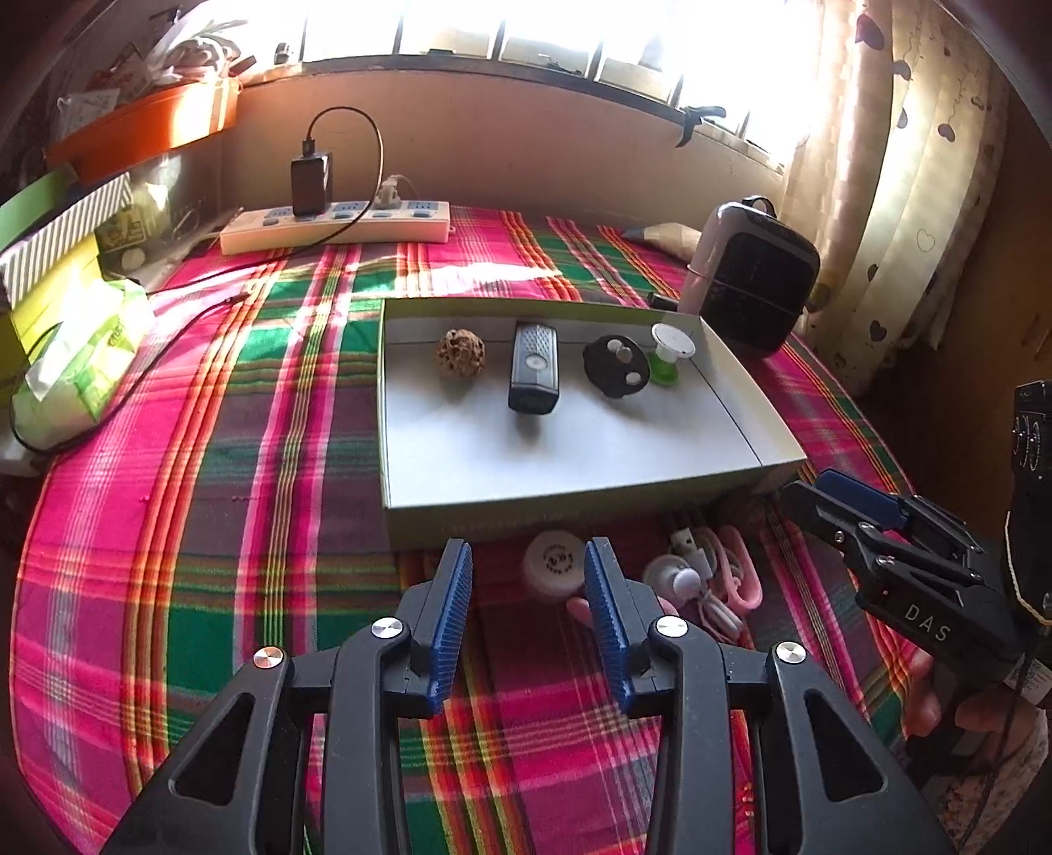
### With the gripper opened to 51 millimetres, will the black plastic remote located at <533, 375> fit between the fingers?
yes

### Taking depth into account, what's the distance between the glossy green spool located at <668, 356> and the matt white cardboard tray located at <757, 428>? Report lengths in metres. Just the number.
0.081

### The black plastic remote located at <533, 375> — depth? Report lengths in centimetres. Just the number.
21.8

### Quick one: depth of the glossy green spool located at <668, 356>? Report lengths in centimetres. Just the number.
26.6

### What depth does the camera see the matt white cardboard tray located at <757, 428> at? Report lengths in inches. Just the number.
9.8

